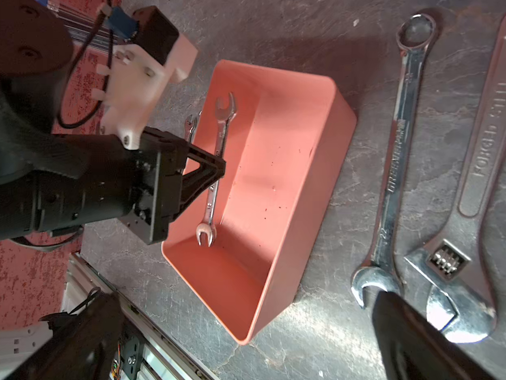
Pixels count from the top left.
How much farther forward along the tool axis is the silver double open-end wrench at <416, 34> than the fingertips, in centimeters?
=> 22.1
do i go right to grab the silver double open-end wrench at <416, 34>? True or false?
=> True
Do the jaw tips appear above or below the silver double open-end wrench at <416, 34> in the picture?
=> Below
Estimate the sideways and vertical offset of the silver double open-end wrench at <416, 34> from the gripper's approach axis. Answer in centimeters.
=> right by 16.5, up by 6.7
